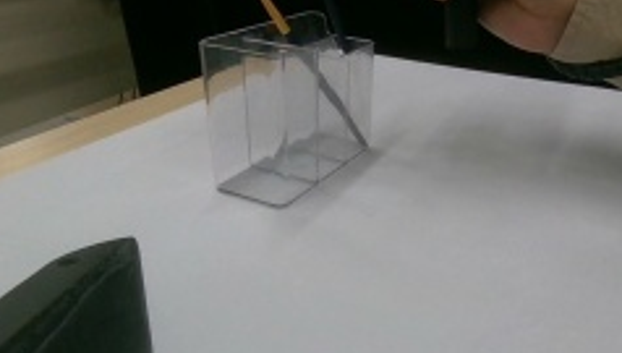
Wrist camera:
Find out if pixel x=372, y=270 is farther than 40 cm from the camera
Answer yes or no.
no
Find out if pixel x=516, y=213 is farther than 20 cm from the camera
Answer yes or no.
yes
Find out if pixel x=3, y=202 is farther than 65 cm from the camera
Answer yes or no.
no
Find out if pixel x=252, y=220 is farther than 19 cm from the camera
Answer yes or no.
yes
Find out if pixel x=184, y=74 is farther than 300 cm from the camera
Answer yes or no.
no
